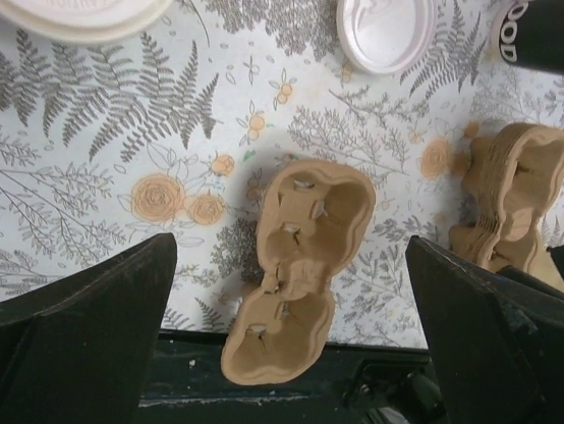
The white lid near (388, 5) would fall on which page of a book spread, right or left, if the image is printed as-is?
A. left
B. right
B.
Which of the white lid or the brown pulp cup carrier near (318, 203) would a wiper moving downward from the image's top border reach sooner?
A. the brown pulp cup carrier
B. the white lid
B.
